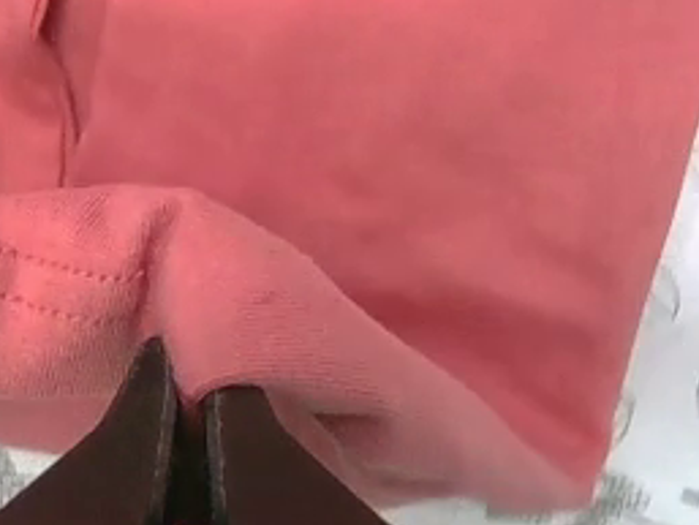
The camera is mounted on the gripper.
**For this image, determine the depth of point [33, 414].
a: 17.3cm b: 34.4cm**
a

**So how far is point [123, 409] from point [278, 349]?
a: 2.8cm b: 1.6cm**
a

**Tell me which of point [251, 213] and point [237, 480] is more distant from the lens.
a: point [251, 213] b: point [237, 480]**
a

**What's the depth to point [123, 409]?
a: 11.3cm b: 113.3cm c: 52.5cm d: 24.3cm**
a

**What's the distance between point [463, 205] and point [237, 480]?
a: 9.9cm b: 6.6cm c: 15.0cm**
c

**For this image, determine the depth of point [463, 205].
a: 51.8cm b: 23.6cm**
b

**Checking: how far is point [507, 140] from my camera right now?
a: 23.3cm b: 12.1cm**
a

